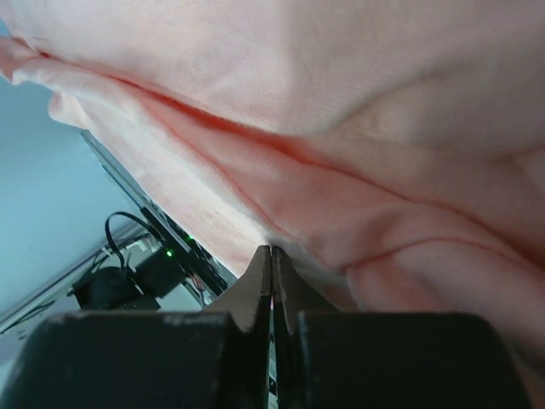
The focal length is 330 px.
From where this photo was taken, how far away is the pink cloth at 341,102?
0.092 m.
Guess how far the point at 433,267 is from the lens.
The depth is 0.087 m.
How far is the point at 366,263 from the pink cloth at 341,102?
0.049 m
